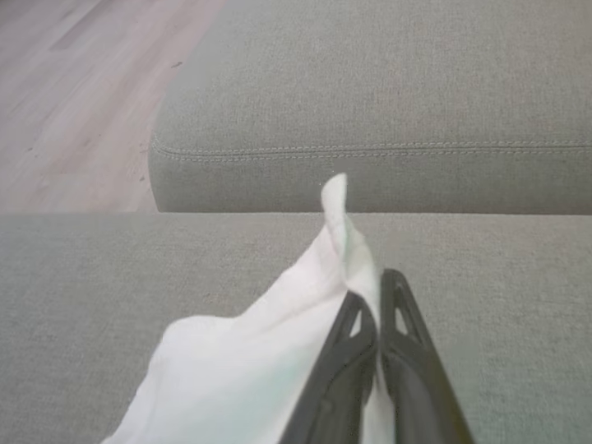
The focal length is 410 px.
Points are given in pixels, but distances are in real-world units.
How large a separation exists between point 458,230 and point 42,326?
0.866 ft

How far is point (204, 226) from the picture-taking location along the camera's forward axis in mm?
307

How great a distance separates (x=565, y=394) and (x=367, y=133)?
10.75 inches

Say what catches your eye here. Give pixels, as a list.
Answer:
- white sleeve (233, 407)

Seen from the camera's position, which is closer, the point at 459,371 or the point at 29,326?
the point at 459,371

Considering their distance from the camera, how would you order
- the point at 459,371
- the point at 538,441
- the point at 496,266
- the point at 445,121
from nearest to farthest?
1. the point at 538,441
2. the point at 459,371
3. the point at 496,266
4. the point at 445,121

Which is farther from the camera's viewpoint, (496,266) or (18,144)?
(18,144)

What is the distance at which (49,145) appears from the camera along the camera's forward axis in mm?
1175

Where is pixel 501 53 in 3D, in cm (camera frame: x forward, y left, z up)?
(37.2, -19.7, 16.4)

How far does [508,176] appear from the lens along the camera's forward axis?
340 millimetres

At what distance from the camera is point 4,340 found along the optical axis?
0.271 metres

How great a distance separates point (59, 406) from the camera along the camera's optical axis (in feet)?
0.746

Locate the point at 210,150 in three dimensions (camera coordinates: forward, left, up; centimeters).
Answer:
(42.9, 8.2, 7.0)

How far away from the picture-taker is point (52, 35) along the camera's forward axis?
167.2 centimetres

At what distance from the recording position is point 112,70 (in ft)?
4.482

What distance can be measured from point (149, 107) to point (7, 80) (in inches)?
25.69

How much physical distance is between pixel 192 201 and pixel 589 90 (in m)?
0.401

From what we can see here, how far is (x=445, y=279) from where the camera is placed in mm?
222
